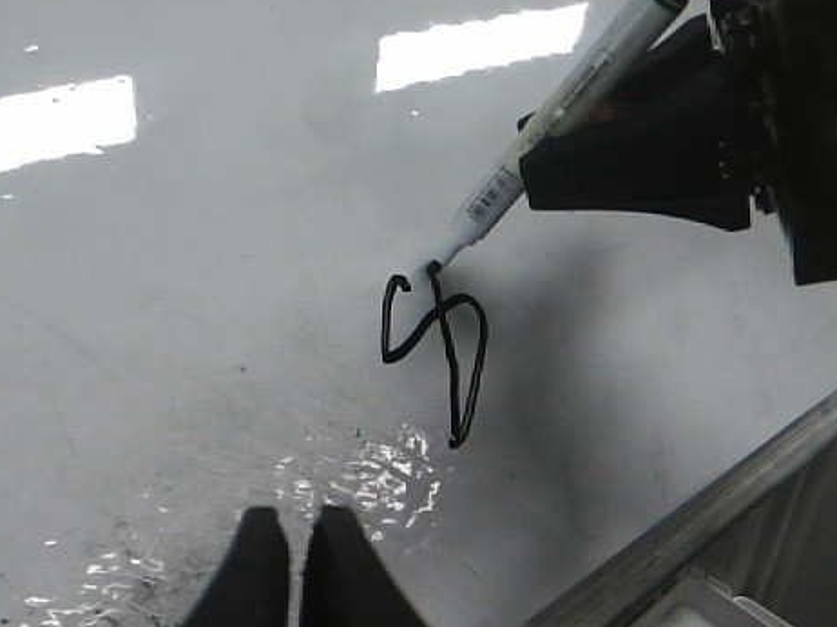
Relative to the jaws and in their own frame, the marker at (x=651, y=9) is 0.112 m to the right, 0.063 m up and 0.196 m forward.
